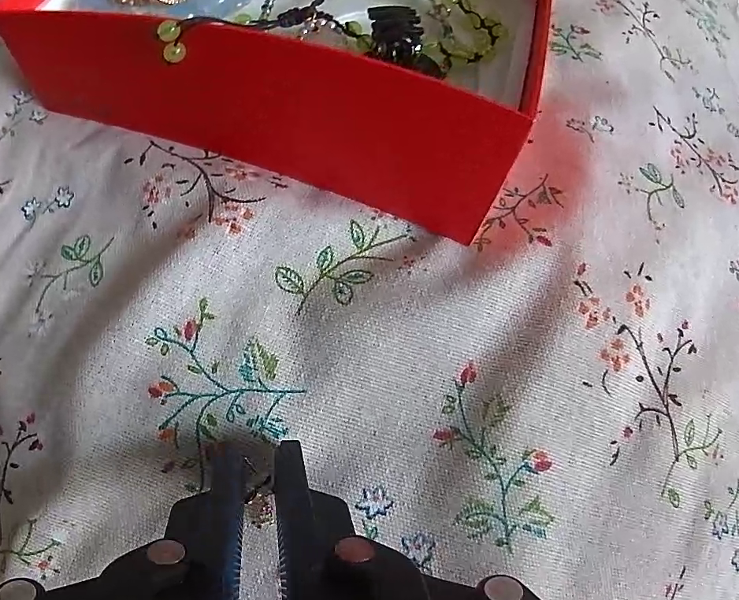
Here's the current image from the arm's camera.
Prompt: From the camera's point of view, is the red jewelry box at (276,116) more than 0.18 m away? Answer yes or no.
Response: no

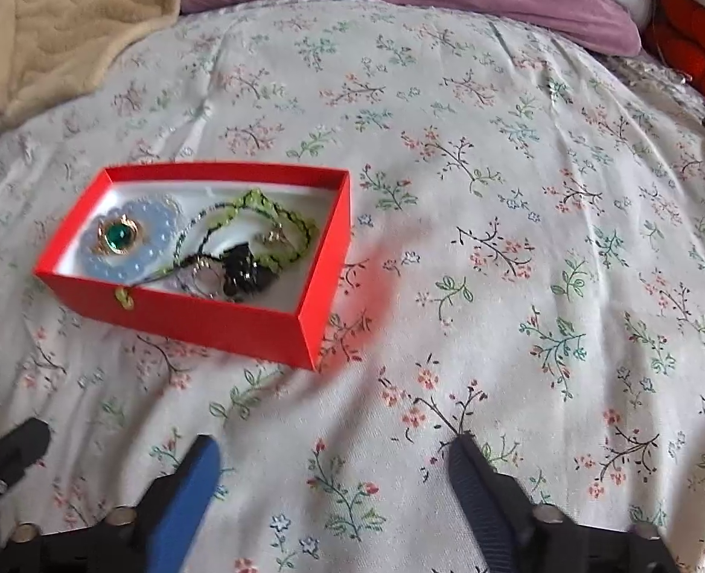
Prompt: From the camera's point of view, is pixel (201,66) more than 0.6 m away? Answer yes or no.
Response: no

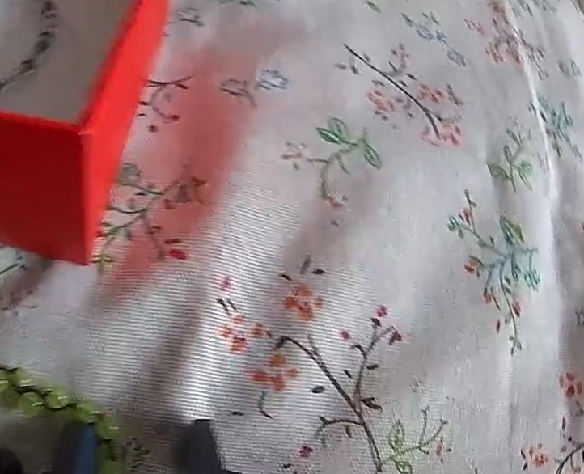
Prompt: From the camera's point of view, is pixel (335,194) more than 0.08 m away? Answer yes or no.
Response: yes

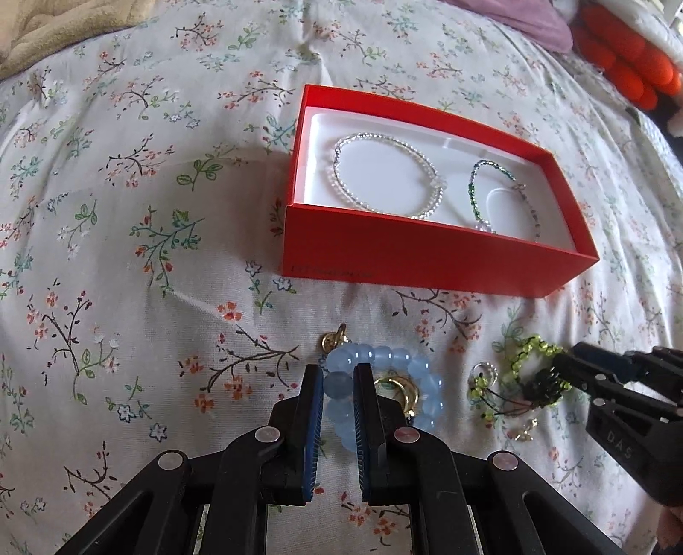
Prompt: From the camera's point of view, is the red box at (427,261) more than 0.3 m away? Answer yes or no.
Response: no

